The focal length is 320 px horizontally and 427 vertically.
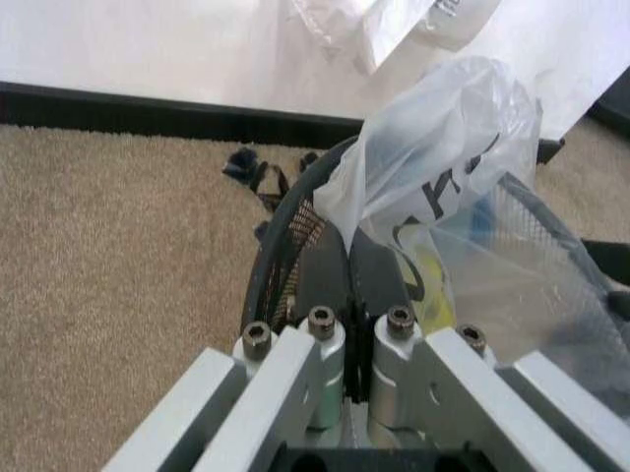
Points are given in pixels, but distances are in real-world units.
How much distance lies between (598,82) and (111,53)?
783mm

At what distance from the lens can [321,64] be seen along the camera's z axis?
0.439m

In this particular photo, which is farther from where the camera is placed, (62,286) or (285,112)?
(285,112)

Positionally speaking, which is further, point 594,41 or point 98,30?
point 594,41

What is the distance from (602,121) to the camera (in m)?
0.837

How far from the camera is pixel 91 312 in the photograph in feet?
1.132

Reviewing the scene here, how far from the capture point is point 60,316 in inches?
13.16

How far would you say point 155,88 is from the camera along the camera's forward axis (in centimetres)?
41.3

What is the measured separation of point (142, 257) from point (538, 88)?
0.660 meters

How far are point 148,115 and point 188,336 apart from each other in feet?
0.769

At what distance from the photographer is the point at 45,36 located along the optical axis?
347 millimetres

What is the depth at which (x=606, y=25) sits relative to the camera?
489 mm

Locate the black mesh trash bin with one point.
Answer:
(276,246)

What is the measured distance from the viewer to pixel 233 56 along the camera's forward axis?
404mm

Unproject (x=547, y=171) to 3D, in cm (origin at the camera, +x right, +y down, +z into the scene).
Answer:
(52.2, -10.9, 70.5)

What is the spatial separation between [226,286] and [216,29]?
0.770ft

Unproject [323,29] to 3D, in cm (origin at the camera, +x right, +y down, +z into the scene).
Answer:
(1.0, -15.4, 31.4)
